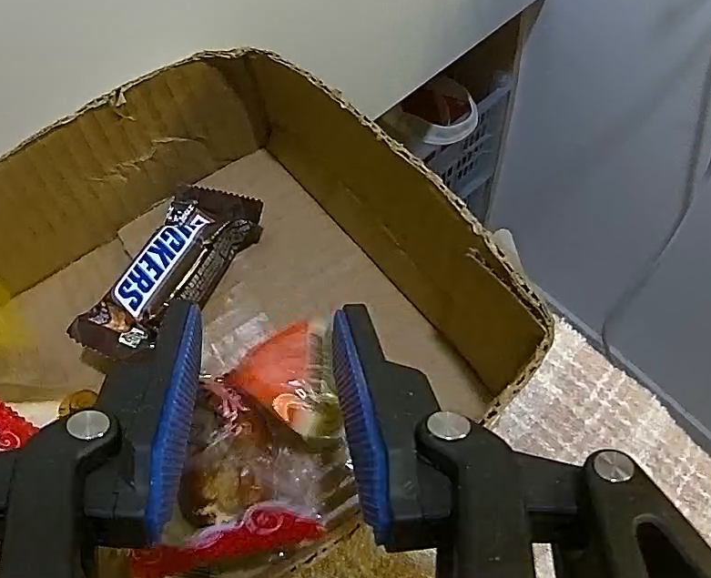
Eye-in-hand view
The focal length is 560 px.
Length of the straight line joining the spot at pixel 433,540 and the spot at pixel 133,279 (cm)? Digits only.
15.0
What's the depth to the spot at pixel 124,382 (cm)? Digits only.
9.1
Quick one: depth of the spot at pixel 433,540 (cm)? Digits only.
7.6
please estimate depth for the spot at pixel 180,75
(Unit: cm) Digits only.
20.2
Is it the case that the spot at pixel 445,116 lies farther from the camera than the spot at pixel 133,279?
yes
